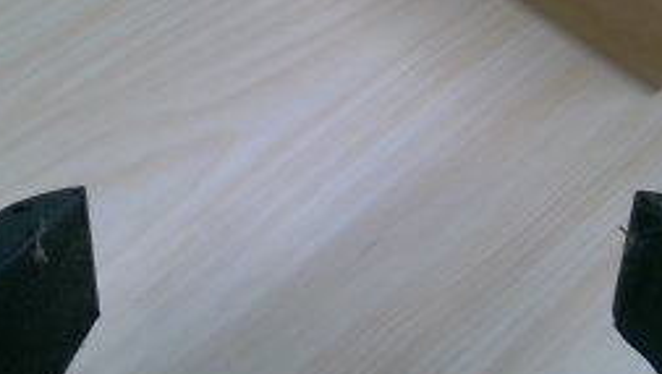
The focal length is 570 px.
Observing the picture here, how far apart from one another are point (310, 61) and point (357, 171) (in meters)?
0.050

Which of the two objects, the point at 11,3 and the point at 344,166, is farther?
the point at 11,3

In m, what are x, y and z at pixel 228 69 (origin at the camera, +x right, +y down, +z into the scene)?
(-0.037, -0.043, 0.204)

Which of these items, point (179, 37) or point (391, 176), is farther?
point (179, 37)

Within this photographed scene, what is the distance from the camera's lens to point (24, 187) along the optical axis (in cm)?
17.6

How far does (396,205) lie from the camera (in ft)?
0.578

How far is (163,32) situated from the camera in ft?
0.699

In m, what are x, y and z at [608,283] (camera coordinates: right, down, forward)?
(0.078, 0.027, 0.164)

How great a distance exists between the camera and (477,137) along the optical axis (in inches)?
7.51

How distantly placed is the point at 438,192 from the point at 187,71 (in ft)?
0.324

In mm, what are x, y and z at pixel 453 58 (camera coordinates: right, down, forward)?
(45, -47, 209)

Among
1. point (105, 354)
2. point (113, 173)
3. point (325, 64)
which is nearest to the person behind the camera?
point (105, 354)

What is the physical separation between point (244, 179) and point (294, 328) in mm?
51

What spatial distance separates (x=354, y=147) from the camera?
0.613 ft

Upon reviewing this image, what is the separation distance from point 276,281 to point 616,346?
0.093 meters

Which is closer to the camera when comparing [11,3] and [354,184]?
[354,184]

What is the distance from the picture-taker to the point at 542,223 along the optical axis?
0.174m

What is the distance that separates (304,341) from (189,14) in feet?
0.448

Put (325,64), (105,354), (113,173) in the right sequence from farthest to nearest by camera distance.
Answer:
(325,64) → (113,173) → (105,354)

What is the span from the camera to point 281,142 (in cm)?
18.7

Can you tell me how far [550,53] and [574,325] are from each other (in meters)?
0.103

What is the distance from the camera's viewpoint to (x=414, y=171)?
183 millimetres

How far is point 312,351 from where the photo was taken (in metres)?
0.152
